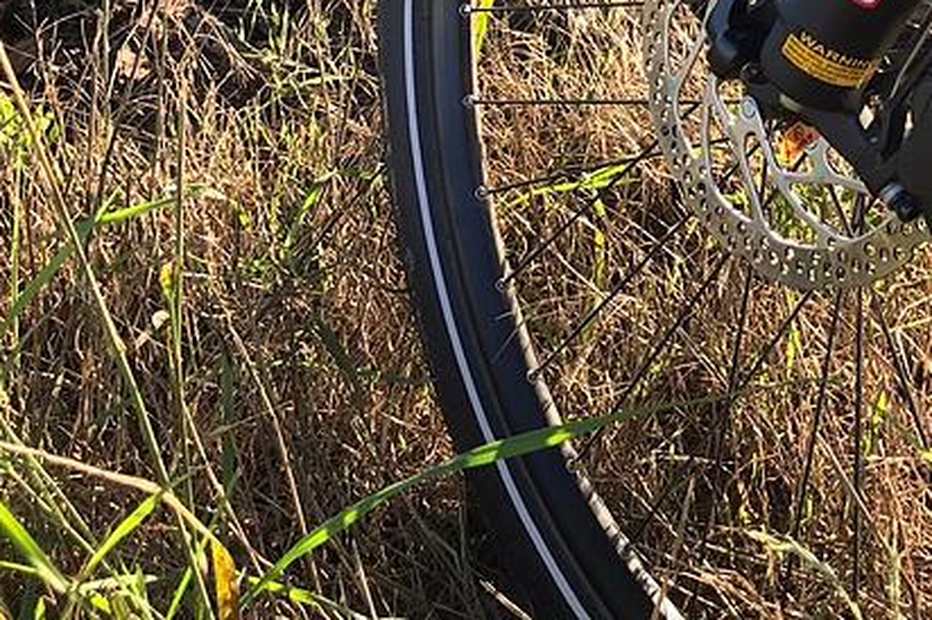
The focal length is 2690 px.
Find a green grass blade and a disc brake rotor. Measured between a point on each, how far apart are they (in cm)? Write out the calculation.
Green grass blade: at (430, 476), depth ≈ 99.3 cm
Disc brake rotor: at (718, 118), depth ≈ 107.8 cm
Difference across the image ≈ 17.2 cm
Depth difference = 107.8 - 99.3 = 8.5 cm
Distance = √(difference across the image² + depth difference²) = √(17.2² + 8.5²) = 19.2 cm
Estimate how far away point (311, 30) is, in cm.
144.4
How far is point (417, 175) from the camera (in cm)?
116.1
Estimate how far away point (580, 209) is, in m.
1.253
